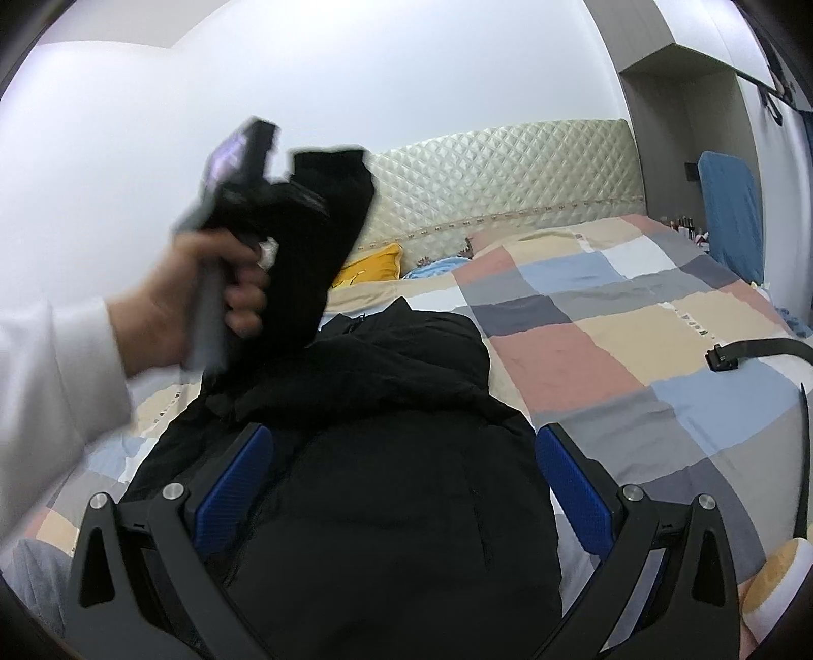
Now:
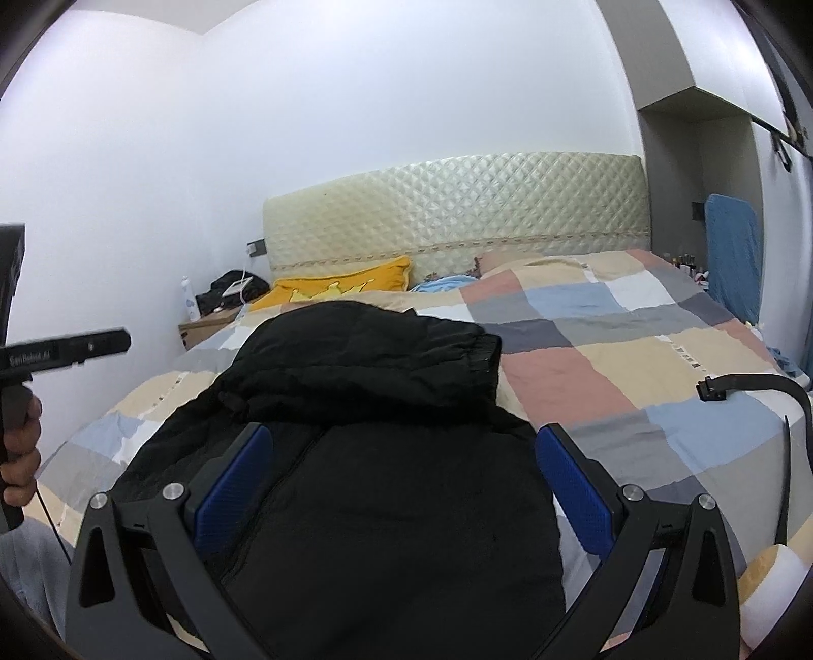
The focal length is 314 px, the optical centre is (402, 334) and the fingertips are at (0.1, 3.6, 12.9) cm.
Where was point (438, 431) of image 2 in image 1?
[431, 426]
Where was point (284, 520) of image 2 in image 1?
[281, 521]
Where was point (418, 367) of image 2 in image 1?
[410, 362]
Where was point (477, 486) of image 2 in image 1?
[471, 487]
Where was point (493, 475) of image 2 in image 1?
[487, 474]
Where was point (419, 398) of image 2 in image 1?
[412, 393]
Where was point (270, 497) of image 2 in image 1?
[266, 500]
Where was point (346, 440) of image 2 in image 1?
[339, 441]
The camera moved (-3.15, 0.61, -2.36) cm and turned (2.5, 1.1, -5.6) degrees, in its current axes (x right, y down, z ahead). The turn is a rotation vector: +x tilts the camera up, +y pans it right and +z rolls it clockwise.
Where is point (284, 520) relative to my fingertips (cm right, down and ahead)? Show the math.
In image 1: (281, 521)
Lens distortion: too large to triangulate
Depth by eye ≈ 24.0 cm
Right of the camera ≈ -11.1 cm
Down from the camera ≈ 17.4 cm
From the fingertips = (right, down, depth) − fingertips = (-11.1, 17.4, 24.0) − (0.1, 3.6, 12.9) = (-11.2, 13.8, 11.1) cm
Between the fingers? no
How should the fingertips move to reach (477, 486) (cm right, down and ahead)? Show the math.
In image 1: (471, 487)
Lens distortion: too large to triangulate
Depth by eye ≈ 27.9 cm
Right of the camera ≈ 7.5 cm
Down from the camera ≈ 15.2 cm
From the fingertips = (right, down, depth) − fingertips = (7.5, 15.2, 27.9) − (0.1, 3.6, 12.9) = (7.4, 11.6, 15.0) cm
Between the fingers? no
